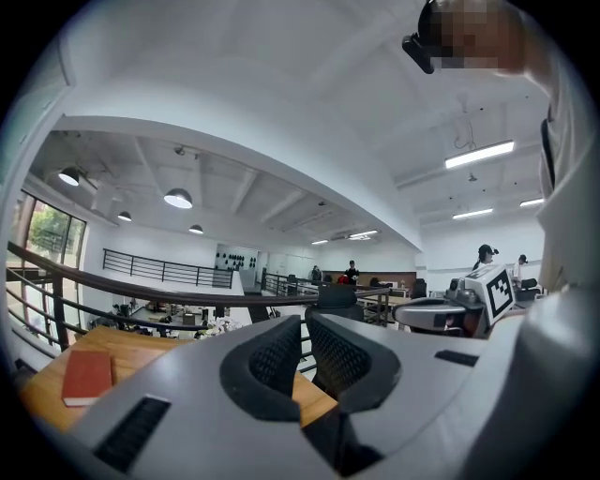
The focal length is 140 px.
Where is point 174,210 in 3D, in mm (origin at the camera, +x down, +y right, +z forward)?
(-1297, -5225, 4566)

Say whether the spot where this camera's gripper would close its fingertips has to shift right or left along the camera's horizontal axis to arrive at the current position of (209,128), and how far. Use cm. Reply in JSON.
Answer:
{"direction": "left", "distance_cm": 76.2}

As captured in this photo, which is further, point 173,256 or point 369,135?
point 173,256

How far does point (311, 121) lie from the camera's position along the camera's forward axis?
1.57 m

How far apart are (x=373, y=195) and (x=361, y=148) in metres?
0.95

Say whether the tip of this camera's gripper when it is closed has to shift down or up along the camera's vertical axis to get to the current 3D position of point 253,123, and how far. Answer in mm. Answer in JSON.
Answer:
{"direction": "up", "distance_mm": 1206}

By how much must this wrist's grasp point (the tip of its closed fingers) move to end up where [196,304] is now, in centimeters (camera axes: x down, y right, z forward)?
(34.3, -67.9, 62.0)

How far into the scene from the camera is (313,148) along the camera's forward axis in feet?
4.88

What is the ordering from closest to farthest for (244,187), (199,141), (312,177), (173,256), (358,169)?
(199,141) → (312,177) → (358,169) → (244,187) → (173,256)

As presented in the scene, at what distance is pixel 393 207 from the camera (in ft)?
8.63

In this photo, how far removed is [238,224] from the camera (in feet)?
20.50

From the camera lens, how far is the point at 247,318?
357.8cm

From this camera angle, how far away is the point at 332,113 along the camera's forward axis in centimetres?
177.2

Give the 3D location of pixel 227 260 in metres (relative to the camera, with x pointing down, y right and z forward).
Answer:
(0.878, -3.593, 6.293)

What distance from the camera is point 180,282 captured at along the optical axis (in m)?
4.67

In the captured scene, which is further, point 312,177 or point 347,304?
point 312,177

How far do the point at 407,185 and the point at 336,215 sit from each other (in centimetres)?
272.5

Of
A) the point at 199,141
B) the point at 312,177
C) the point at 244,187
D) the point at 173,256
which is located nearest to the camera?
the point at 199,141

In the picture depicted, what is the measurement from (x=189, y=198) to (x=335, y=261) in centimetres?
610.7

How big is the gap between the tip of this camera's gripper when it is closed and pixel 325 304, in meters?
0.95

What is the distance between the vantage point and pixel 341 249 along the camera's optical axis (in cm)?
658.1

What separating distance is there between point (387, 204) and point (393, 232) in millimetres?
620

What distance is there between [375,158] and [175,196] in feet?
12.53

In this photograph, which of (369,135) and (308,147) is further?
(369,135)

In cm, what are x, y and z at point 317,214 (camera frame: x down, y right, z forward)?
(-106.8, 58.6, 533.4)

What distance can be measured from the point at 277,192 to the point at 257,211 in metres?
1.77

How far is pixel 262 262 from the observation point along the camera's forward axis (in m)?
6.77
